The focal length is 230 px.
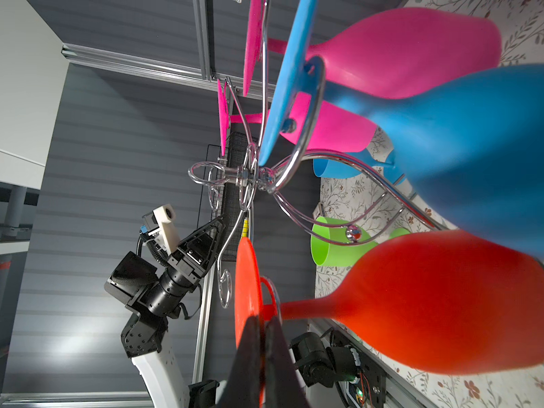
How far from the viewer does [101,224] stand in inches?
28.96

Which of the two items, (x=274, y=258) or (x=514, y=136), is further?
(x=274, y=258)

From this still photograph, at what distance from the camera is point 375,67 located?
166 millimetres

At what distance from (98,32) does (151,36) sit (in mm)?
164

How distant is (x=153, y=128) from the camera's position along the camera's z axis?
800 mm

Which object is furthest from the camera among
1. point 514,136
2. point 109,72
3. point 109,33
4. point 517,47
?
point 109,72

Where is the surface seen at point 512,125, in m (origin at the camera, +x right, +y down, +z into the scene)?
(0.092, -0.028, 0.090)

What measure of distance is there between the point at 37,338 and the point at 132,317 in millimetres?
549

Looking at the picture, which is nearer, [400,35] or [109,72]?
[400,35]

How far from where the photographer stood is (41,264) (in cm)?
68.9

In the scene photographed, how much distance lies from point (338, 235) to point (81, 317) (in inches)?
32.49

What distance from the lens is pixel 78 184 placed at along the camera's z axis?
28.79 inches

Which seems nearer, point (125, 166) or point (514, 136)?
point (514, 136)

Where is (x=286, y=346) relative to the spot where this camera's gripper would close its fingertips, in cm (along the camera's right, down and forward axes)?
(0.9, -0.4, -1.8)

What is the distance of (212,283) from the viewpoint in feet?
2.583

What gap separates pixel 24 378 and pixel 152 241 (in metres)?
0.716

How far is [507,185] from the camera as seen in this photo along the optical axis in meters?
0.096

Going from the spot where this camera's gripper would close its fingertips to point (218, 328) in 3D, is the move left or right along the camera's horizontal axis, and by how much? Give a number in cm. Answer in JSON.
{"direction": "left", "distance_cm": 18.1}

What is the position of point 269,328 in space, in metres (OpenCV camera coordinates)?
(-0.001, 0.043, 0.085)

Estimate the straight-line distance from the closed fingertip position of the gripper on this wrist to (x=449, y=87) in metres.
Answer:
0.124

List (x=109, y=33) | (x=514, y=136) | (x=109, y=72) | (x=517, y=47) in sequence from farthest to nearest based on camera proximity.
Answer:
1. (x=109, y=72)
2. (x=109, y=33)
3. (x=517, y=47)
4. (x=514, y=136)

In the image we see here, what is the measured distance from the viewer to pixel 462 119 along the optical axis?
9.8 centimetres

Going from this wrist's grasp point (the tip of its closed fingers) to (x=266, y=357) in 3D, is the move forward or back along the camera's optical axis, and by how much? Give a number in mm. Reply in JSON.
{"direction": "back", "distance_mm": 22}

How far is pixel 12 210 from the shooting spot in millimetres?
1919

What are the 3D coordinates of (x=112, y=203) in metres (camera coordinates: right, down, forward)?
(-0.536, -0.002, 0.748)

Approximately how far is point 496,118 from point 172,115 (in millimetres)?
900

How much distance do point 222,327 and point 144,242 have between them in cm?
50.0
